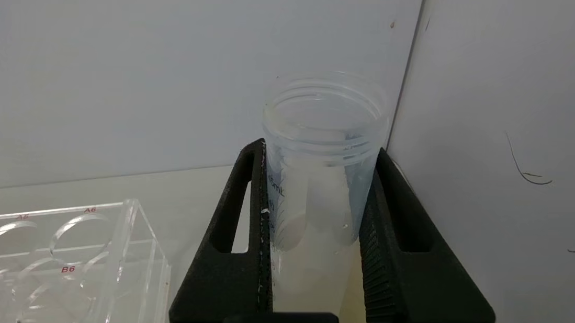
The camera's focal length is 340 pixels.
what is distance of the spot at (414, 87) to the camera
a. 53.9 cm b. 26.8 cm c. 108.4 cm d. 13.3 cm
b.
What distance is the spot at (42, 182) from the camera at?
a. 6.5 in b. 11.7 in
b.
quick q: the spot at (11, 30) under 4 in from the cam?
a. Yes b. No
b.
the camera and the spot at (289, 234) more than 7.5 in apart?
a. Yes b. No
b.
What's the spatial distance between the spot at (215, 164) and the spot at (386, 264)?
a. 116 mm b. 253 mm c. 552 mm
b.
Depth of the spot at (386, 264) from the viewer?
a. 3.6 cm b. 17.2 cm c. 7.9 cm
c.
